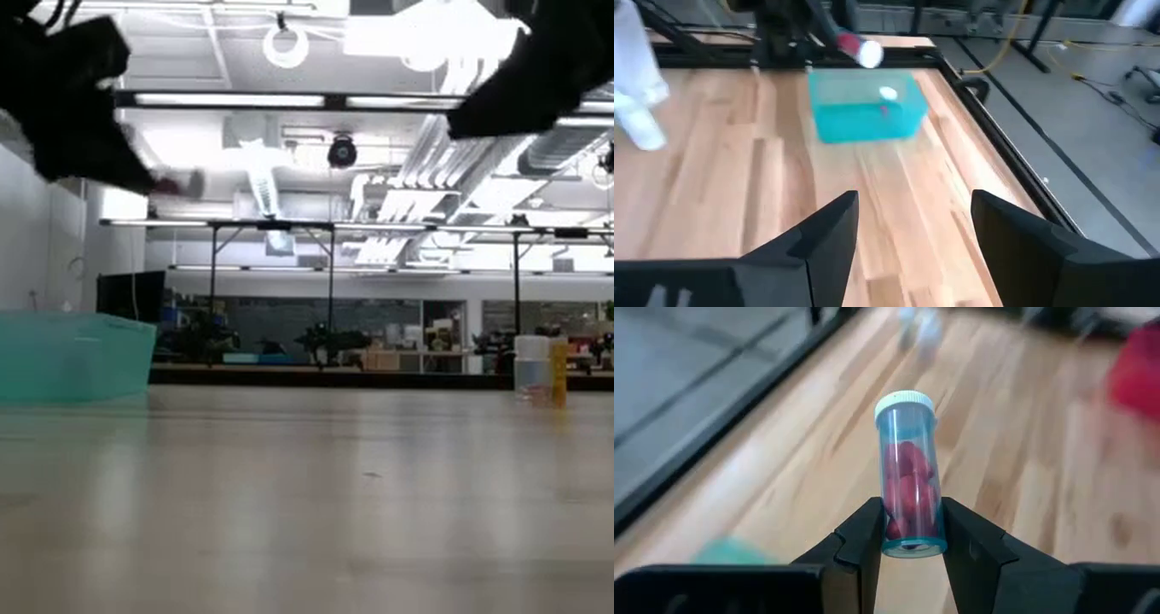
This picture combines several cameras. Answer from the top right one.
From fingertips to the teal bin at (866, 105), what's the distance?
Looks like 329 millimetres.
